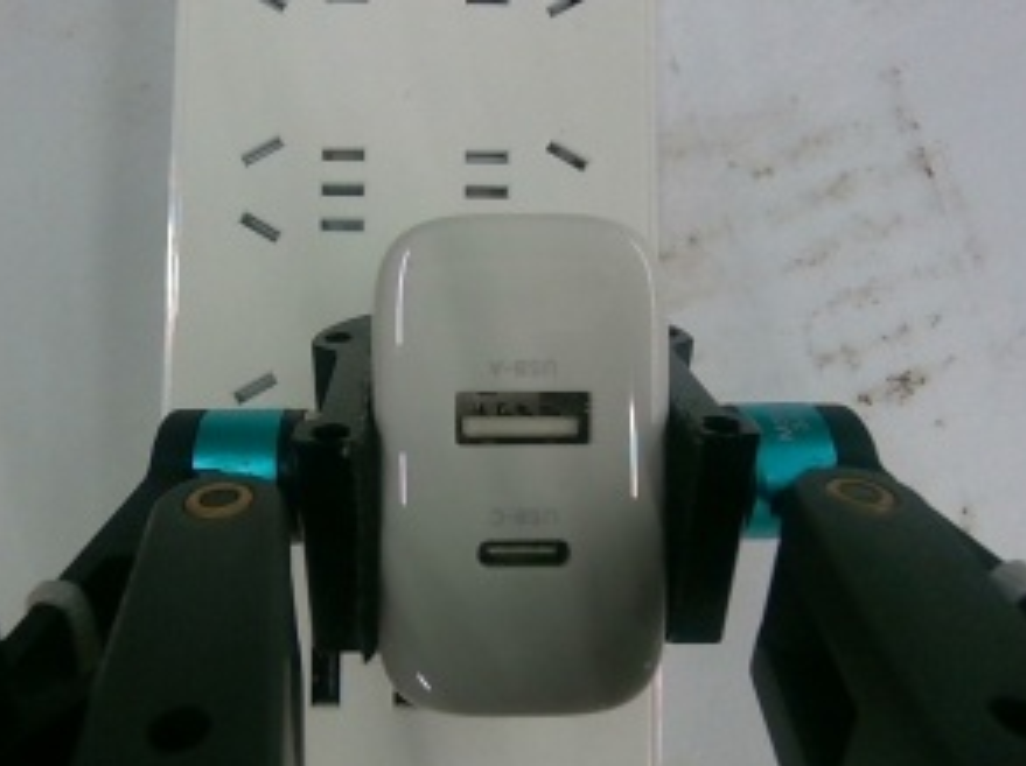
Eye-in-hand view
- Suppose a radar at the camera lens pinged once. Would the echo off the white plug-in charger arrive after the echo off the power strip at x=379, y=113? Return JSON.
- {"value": "no"}
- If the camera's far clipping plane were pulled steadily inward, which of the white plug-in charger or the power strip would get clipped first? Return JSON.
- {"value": "the power strip"}
